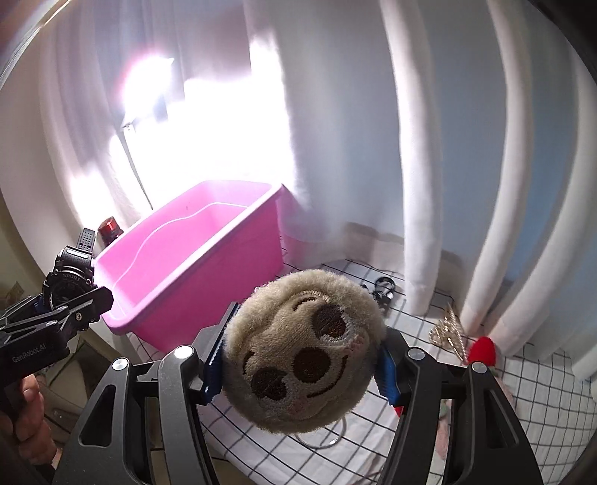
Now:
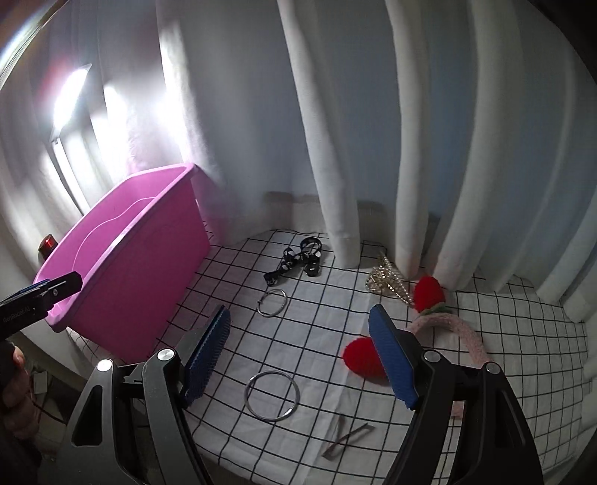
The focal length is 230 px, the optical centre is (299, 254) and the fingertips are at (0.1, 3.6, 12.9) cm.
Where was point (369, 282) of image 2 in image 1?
[433, 333]
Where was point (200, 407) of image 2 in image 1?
[247, 422]
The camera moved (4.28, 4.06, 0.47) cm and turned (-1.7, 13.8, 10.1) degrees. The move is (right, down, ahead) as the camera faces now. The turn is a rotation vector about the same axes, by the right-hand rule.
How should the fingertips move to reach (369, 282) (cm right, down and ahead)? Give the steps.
Same point in image 1: (433, 333)
Lens distortion: too large to triangulate
Estimated depth ≈ 35.8 cm
Right of the camera ≈ 11.5 cm
Down from the camera ≈ 4.5 cm
Offset = (right, down, depth) - fingertips = (11.5, 4.5, 35.8) - (0.1, 3.6, 12.9) = (11.4, 0.9, 22.9) cm
Would the fingertips close on that exact spot? no
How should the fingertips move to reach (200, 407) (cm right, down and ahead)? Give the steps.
Same point in image 1: (247, 422)
Lens distortion: too large to triangulate
Estimated depth ≈ 24.2 cm
Right of the camera ≈ -13.5 cm
Down from the camera ≈ 20.9 cm
Offset = (right, down, depth) - fingertips = (-13.5, 20.9, 24.2) - (0.1, 3.6, 12.9) = (-13.6, 17.3, 11.3) cm
Would the fingertips close on that exact spot? no
